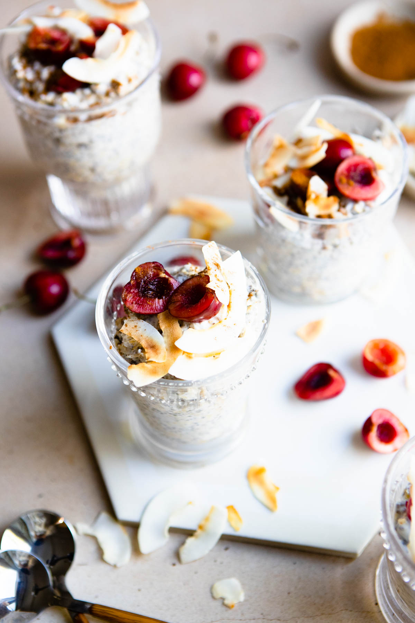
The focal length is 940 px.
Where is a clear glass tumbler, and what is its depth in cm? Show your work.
Pixel: (183, 402)
Edges: (148, 246), (206, 461)
Size in the image = √((206 - 148)² + (461 - 246)²) = 223 px
Real size ≈ 10.8 cm
Distance from the camera = focal length · real size / size in the image = 940 · 10.8 / 223 = 45.5 cm
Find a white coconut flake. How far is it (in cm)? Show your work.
Pixel: (163, 515)
Edges: (140, 551), (186, 482)
Size in the image = √((186 - 140)² + (551 - 482)²) = 83 px
Real size ≈ 4.2 cm
Distance from the camera = focal length · real size / size in the image = 940 · 4.2 / 83 = 47.6 cm
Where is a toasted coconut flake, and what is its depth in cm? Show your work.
Pixel: (231, 321)
Edges: (202, 353), (242, 258)
Size in the image = √((242 - 202)² + (353 - 258)²) = 103 px
Real size ≈ 4.6 cm
Distance from the camera = focal length · real size / size in the image = 940 · 4.6 / 103 = 42.0 cm
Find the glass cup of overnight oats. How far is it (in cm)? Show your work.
Pixel: (185, 345)
Edges: (178, 241), (193, 465)
Size in the image = √((193 - 178)² + (465 - 241)²) = 225 px
Real size ≈ 10.2 cm
Distance from the camera = focal length · real size / size in the image = 940 · 10.2 / 225 = 42.6 cm
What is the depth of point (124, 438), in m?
0.502
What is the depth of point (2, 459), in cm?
50.1
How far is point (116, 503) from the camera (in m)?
0.480
